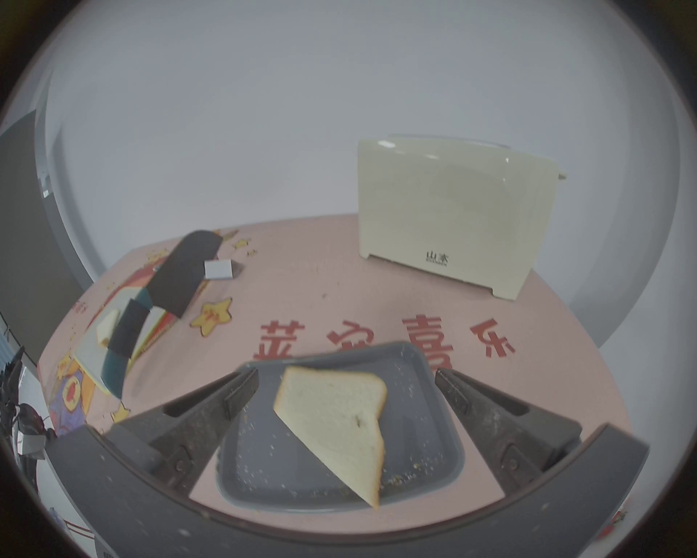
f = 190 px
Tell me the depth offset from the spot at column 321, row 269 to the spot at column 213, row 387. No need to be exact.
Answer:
Roughly -8 inches
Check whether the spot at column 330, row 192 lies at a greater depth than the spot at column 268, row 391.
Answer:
Yes
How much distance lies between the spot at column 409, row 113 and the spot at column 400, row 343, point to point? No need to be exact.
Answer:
Roughly 17 inches
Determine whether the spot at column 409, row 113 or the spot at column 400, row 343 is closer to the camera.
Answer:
The spot at column 400, row 343
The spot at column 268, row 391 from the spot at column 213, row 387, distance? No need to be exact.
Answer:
Roughly 3 inches
